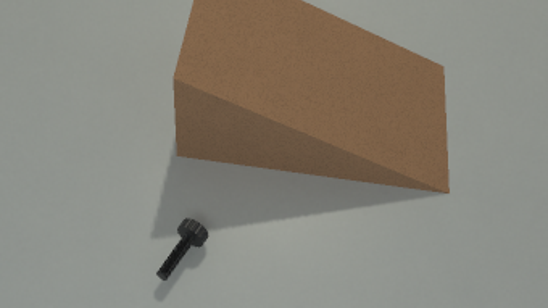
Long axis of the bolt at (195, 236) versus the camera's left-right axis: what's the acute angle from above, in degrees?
about 62 deg
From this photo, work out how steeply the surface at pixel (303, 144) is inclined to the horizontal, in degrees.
about 90 deg
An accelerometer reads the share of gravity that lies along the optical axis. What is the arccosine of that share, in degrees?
about 37 deg
